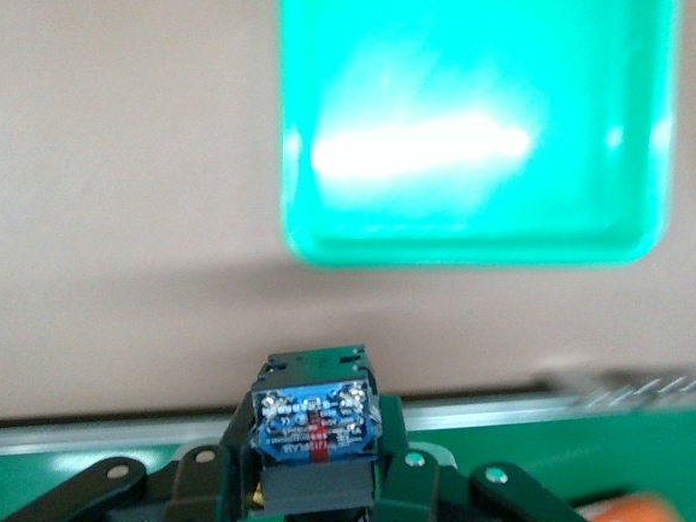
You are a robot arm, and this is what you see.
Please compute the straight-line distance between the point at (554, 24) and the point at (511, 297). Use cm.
19.1 cm
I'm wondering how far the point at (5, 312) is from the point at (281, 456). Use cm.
32.0 cm
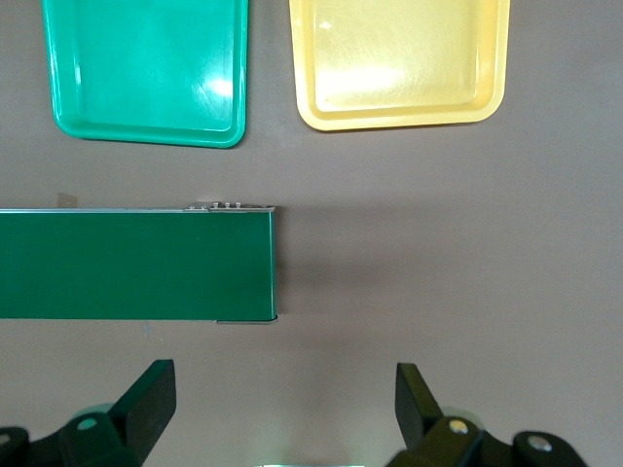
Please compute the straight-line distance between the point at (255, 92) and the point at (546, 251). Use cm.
47.5 cm
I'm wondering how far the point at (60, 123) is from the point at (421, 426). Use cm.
56.4 cm
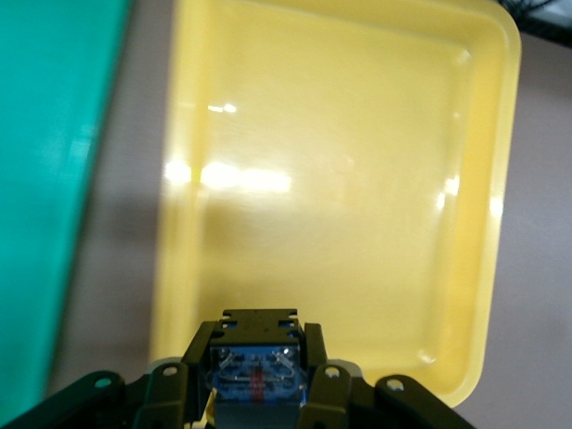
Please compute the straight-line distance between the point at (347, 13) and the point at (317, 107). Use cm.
7.7 cm
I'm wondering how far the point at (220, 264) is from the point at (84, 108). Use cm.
14.3 cm
